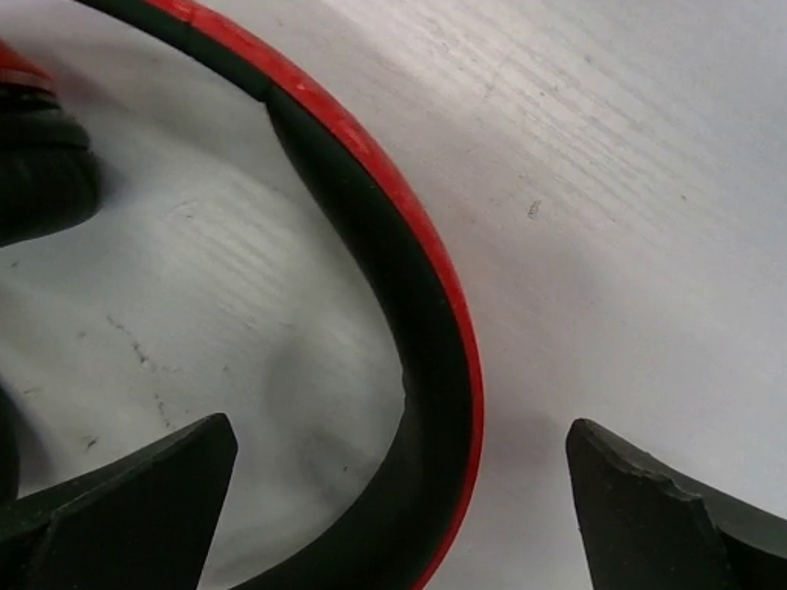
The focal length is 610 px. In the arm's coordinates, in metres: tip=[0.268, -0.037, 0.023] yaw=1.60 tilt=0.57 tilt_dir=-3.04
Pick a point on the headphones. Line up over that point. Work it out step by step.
Headphones: pixel (14, 165)
Where the gripper would land: (400, 423)
Error right in the image ≈ -0.072 m
Error up in the image ≈ 0.063 m
Image right, in the arm's axes = (cos(yaw), sin(yaw)) = (cos(1.60), sin(1.60)) = (-0.029, 1.000)
Image up, in the arm's axes = (-sin(yaw), cos(yaw)) = (-1.000, -0.029)
Move = error right × image right + error up × image up = -0.072 × (-0.029, 1.000) + 0.063 × (-1.000, -0.029) = (-0.061, -0.074) m
Goal = tip + move = (0.268, -0.037) + (-0.061, -0.074) = (0.207, -0.111) m
Distance to move = √((-0.061)² + (-0.074)²) = 0.096 m
Already lined up (within 0.02 m)? 0.096 ≥ 0.02, so no
